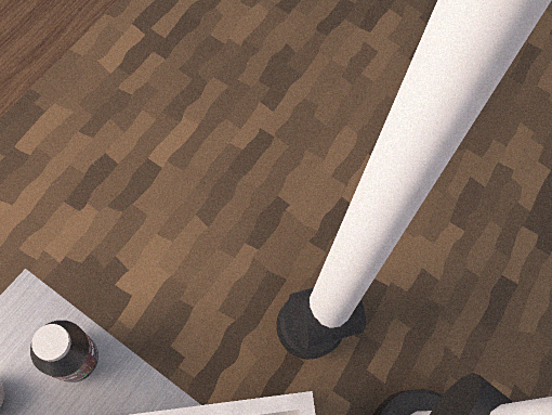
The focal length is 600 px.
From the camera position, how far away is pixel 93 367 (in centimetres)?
63.2

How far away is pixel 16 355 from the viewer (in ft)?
2.083

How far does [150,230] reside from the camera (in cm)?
70.3

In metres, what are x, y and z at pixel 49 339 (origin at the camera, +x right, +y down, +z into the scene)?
(-0.194, 0.113, 0.516)

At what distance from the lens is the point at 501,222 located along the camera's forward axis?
0.780 m

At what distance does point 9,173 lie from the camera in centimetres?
69.8

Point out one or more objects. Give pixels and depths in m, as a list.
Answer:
- bottle (64, 351): 0.515 m

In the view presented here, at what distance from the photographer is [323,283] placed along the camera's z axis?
1.710 feet

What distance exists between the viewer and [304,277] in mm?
713

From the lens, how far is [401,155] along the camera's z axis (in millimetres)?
333

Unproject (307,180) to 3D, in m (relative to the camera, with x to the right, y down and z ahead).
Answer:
(0.040, -0.034, 0.756)
